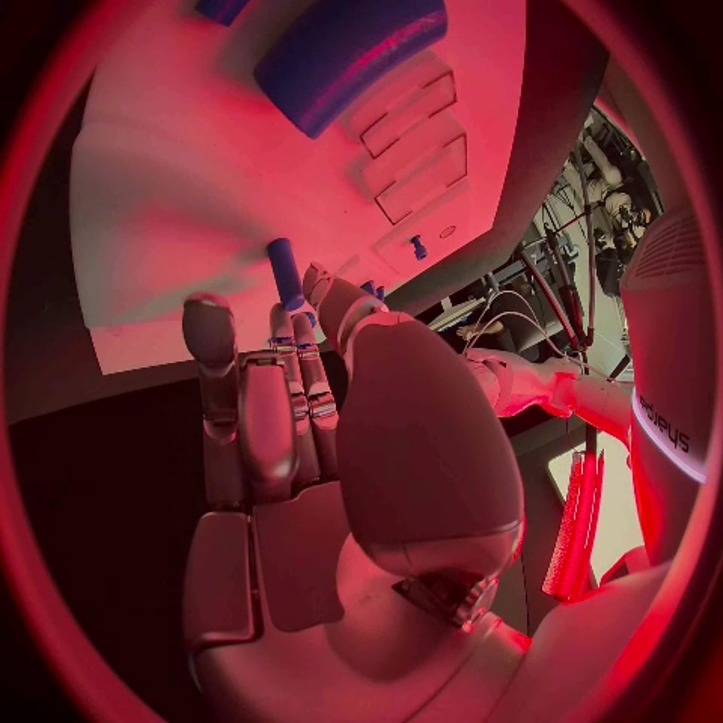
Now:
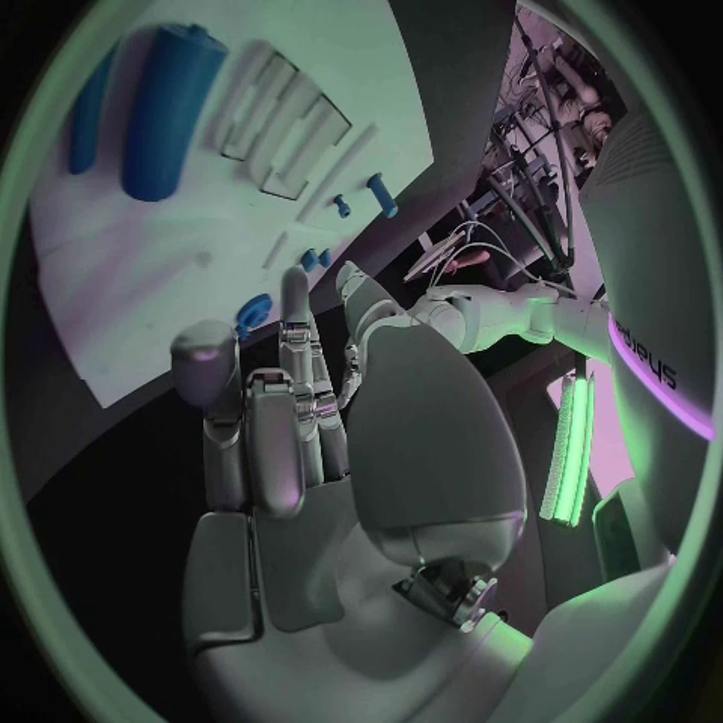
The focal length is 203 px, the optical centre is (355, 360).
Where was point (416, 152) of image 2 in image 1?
[482, 217]
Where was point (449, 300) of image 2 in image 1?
[485, 363]
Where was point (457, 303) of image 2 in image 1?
[492, 367]
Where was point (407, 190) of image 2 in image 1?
[460, 250]
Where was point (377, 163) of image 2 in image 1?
[457, 217]
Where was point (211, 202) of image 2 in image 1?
[314, 186]
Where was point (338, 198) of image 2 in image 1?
[416, 238]
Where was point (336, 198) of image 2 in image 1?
[415, 237]
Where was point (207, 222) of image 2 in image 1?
[299, 206]
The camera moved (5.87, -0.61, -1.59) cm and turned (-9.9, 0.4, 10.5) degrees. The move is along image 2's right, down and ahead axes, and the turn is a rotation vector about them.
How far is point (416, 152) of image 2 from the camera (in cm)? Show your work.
Match in image 1: (482, 217)
Lens distortion: too large to triangulate
Depth ≈ 20.0 cm
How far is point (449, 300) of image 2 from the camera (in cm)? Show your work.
Match in image 1: (485, 363)
Lens distortion: too large to triangulate
Depth ≈ 34.8 cm
